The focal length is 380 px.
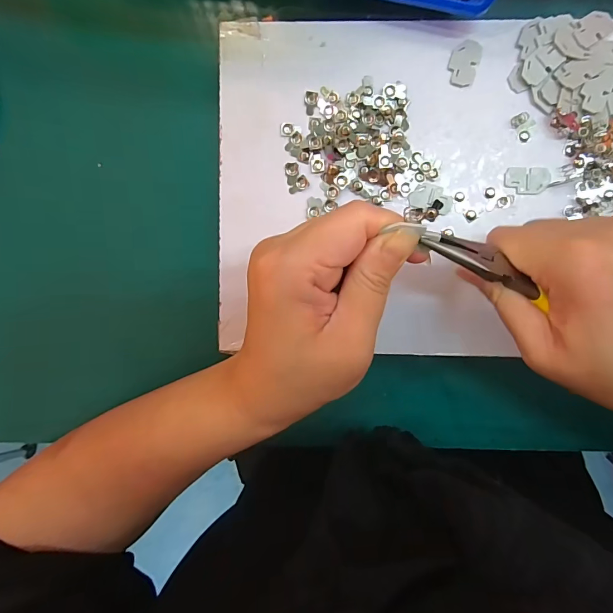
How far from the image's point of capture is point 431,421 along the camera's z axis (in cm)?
26.7

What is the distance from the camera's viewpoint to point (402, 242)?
6.12 inches

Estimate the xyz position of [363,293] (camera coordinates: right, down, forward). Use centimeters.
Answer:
(2.4, -0.6, 16.1)

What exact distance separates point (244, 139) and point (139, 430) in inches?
6.98

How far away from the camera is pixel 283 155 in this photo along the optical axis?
232 mm

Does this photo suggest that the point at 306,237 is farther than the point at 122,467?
No

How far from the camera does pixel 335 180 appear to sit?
0.750 feet

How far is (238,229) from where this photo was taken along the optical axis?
243mm

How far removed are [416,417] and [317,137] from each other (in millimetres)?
196

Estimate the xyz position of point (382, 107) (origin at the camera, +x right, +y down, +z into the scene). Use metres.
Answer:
(0.046, -0.121, 0.216)

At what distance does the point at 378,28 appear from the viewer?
0.699 ft

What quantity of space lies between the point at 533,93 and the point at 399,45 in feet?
0.282

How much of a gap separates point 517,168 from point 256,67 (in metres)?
0.172

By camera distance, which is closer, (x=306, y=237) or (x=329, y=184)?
(x=306, y=237)

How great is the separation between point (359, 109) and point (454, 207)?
0.084m

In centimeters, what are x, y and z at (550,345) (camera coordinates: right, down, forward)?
(10.8, 1.7, 16.2)

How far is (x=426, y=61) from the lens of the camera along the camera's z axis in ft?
0.693

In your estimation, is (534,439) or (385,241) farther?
(534,439)

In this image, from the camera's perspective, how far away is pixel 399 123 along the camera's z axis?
0.217 m

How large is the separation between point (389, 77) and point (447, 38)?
0.135 ft

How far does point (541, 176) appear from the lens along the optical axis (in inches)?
8.36
